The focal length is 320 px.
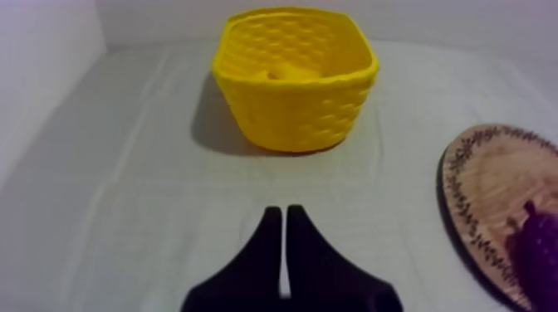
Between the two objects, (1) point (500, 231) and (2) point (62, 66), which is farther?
(2) point (62, 66)

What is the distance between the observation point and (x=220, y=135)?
16.27 inches

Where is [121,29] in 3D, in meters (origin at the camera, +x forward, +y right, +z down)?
(0.612, -0.350, -0.288)

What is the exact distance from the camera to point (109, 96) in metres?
0.499

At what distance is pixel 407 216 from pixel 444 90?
318mm

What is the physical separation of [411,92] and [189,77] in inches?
15.23

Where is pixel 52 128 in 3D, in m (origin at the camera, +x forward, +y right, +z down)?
(0.439, -0.379, -0.051)

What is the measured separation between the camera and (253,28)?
1.521 feet

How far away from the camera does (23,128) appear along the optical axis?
39.5 cm

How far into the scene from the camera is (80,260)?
271 millimetres

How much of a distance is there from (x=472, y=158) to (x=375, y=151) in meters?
0.141

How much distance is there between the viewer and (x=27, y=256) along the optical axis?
26.6 cm

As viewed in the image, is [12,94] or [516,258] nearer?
[516,258]

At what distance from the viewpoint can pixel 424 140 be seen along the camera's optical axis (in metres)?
0.418

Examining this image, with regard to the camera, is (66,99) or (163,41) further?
(163,41)

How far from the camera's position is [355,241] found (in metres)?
0.302

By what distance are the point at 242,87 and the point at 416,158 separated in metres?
0.240
